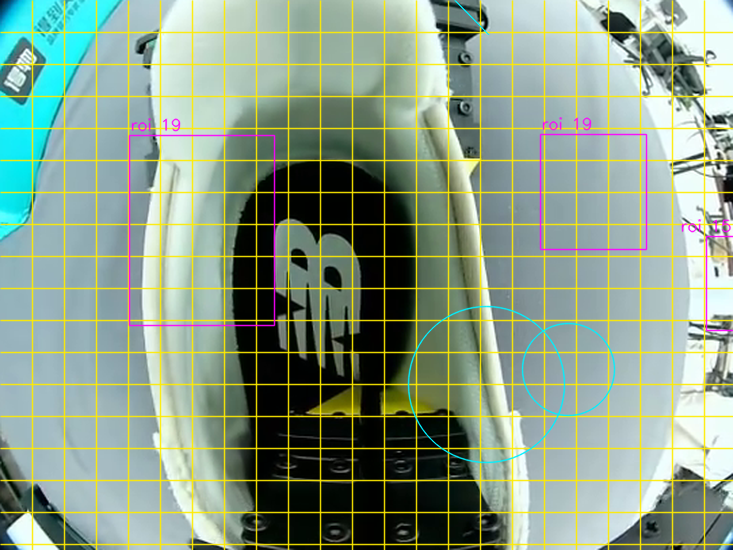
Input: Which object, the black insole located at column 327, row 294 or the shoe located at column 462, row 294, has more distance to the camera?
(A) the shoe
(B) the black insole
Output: B
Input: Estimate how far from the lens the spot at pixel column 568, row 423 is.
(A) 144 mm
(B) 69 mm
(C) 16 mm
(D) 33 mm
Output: A
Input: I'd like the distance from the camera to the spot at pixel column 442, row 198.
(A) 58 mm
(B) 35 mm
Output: A
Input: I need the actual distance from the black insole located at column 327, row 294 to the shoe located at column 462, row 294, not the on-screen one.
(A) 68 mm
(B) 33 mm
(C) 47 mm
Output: C
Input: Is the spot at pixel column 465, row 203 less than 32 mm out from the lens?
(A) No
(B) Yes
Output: A
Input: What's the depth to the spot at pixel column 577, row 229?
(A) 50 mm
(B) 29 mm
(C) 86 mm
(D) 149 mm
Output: D
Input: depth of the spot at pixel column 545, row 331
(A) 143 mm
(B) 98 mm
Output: A
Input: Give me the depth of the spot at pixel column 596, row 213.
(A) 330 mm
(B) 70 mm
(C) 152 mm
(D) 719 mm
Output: C
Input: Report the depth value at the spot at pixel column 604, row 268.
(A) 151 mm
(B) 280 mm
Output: A
